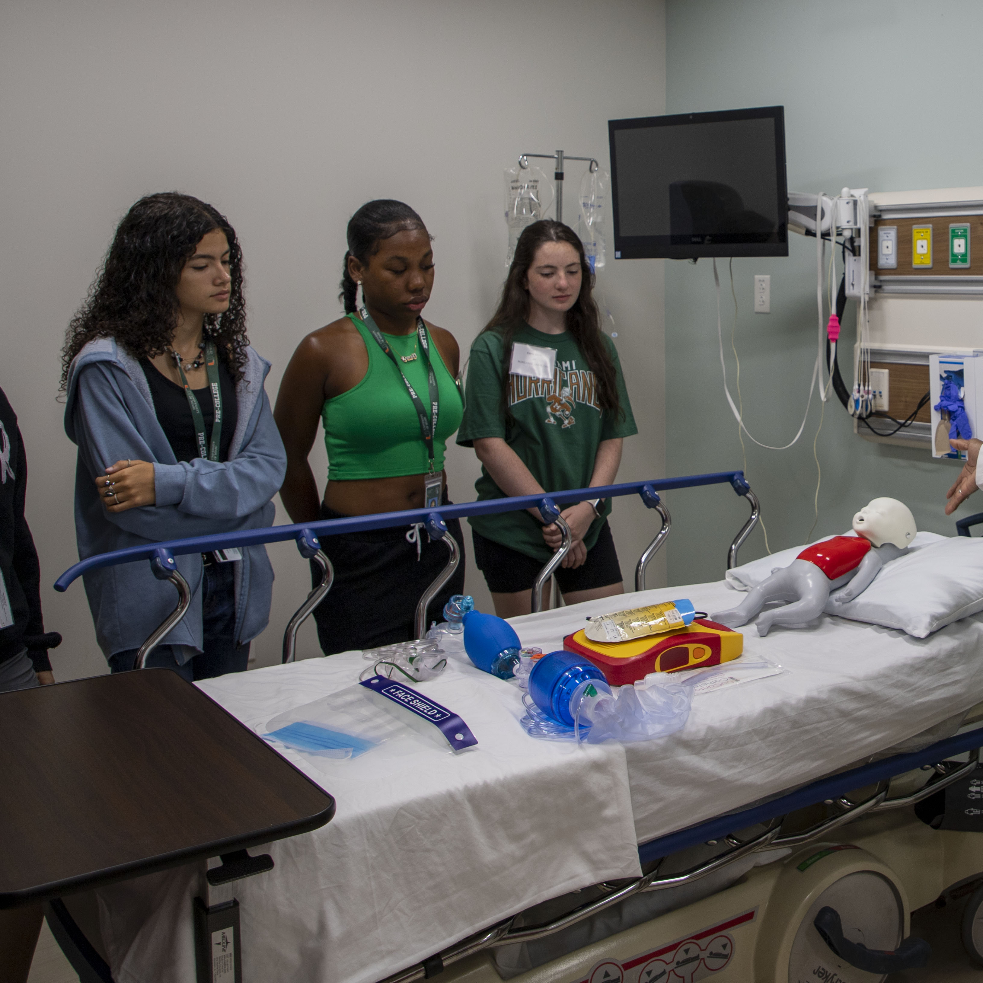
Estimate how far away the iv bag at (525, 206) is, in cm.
352.3
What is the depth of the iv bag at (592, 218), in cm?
366.8
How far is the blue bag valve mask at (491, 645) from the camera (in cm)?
177.5
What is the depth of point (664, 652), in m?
1.795
